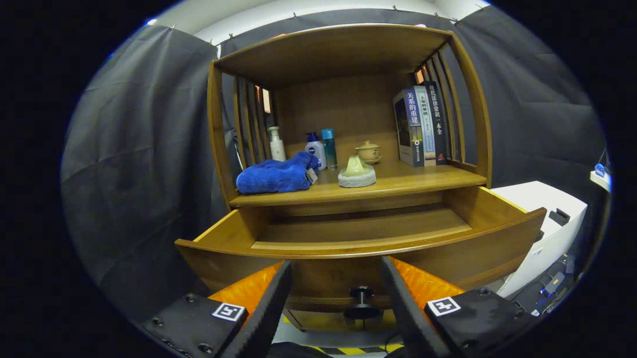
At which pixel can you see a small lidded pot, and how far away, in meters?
(368, 152), 0.565 meters

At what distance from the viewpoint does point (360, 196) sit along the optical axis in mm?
323

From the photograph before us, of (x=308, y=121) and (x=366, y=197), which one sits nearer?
(x=366, y=197)

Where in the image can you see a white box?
(544, 227)

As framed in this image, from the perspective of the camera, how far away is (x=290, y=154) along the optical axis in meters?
0.706

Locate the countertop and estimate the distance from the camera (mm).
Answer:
(416, 177), 355 mm

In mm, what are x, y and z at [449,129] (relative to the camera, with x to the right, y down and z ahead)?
(335, -155, 392)

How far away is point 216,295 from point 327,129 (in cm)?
56.5

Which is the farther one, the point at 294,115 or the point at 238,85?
the point at 294,115

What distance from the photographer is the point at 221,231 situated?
0.309 metres

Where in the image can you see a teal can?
(329, 147)

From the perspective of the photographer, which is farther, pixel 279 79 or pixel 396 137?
pixel 396 137

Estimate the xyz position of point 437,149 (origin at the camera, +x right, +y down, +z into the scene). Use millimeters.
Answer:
(318, -96, 433)

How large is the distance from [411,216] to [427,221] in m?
0.053

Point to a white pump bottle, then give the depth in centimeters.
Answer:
(276, 144), 60.1 centimeters

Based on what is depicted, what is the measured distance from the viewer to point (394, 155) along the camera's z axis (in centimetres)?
63.7

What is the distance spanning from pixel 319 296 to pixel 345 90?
2.233 feet

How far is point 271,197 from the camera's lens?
1.234 ft

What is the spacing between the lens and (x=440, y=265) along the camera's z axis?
0.427ft

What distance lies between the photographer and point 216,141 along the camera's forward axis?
1.205 feet

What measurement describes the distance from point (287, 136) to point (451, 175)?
0.563 meters

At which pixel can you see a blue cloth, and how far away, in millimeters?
[277, 174], 386 millimeters

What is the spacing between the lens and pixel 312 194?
353 millimetres
